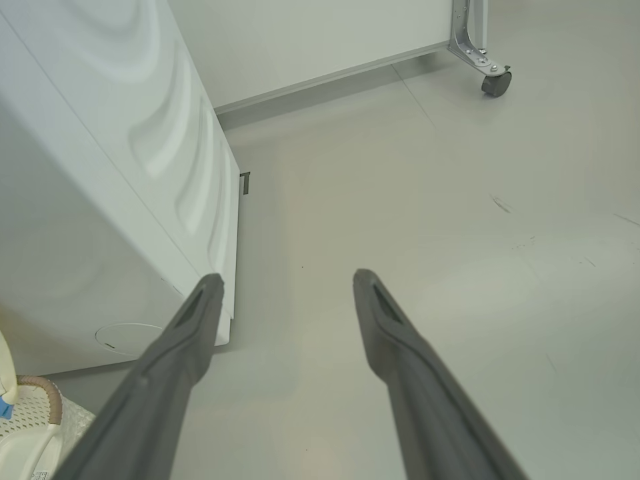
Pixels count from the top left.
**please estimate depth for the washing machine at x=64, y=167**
Approx. 223 mm

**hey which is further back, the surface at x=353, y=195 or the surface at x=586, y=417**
The surface at x=353, y=195

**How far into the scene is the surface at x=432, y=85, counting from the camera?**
Approx. 863 mm

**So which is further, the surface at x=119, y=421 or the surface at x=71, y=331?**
The surface at x=71, y=331

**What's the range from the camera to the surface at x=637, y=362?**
Approx. 391 mm

